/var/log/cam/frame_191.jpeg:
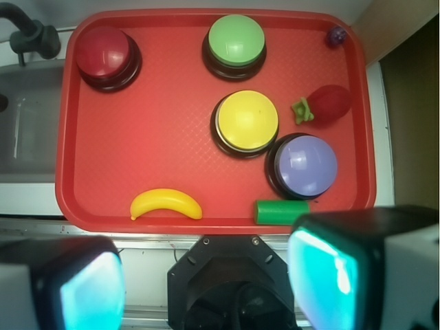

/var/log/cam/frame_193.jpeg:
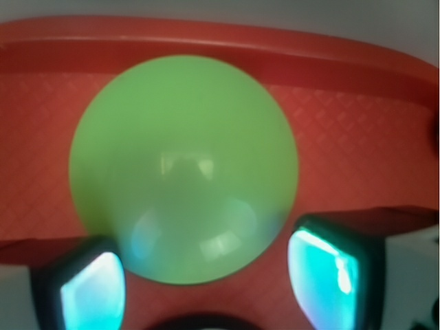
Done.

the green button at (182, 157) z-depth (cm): 7
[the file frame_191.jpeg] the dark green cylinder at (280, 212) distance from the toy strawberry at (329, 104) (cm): 14
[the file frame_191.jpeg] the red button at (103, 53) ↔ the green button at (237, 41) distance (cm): 16
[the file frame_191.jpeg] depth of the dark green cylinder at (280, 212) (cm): 26
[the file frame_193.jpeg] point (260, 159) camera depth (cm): 7
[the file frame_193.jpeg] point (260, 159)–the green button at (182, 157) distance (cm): 2
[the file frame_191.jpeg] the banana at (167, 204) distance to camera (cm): 26
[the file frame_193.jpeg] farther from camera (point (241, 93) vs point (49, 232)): point (49, 232)
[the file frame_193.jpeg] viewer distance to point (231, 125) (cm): 7
